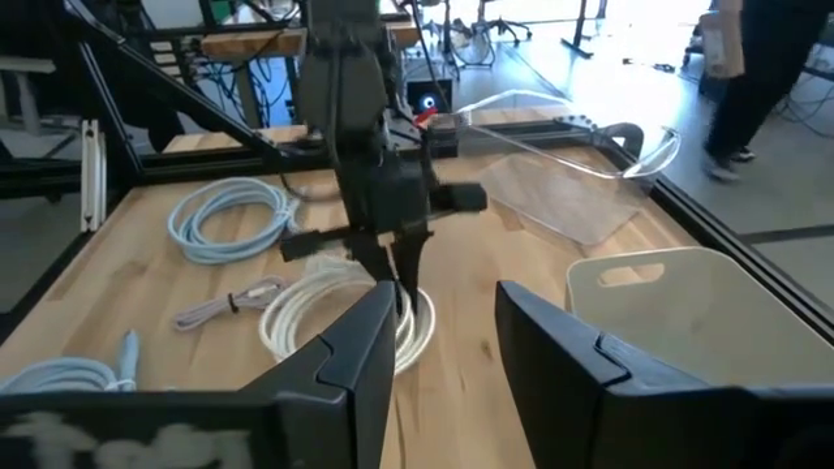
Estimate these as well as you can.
The side of the gripper that the white bin @ x=675, y=300 is on is the right.
The forward offset of the white bin @ x=675, y=300 from the gripper's fingertips along the tool axis is 227 mm.
